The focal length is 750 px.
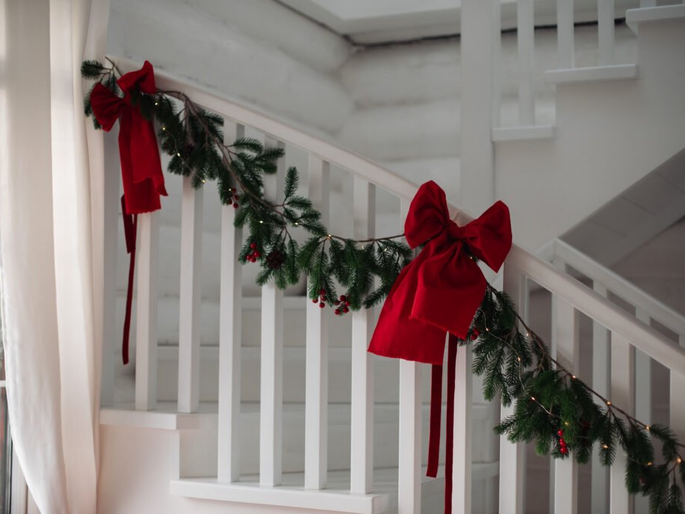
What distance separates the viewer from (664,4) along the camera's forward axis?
2855 mm

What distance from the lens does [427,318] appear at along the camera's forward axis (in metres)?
1.54

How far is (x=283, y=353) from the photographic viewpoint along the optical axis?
252 centimetres

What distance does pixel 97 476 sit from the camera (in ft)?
6.52

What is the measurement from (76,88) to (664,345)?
5.10 ft

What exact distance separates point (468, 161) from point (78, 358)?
61.1 inches

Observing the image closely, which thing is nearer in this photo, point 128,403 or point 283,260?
point 283,260

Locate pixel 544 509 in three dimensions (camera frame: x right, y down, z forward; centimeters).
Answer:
(89, 110, 329)

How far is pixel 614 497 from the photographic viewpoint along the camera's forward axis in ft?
5.22

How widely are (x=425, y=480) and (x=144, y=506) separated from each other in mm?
765

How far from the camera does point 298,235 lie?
11.3 ft

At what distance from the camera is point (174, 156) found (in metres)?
1.98

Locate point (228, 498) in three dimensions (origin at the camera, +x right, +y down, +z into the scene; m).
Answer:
(-0.28, 0.59, 1.84)

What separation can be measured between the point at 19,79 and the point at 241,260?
70 centimetres

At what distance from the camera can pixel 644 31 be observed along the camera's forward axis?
256 cm

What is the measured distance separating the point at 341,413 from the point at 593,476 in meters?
1.03

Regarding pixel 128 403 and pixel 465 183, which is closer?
pixel 128 403

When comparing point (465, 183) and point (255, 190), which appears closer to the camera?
point (255, 190)

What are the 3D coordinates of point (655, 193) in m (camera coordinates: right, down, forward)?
(1.21, -0.25, 2.91)

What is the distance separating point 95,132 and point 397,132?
2.31 m

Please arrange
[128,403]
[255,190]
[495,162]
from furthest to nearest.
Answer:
[495,162] → [128,403] → [255,190]

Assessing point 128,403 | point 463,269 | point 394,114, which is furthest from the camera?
point 394,114

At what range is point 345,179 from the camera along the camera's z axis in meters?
4.02
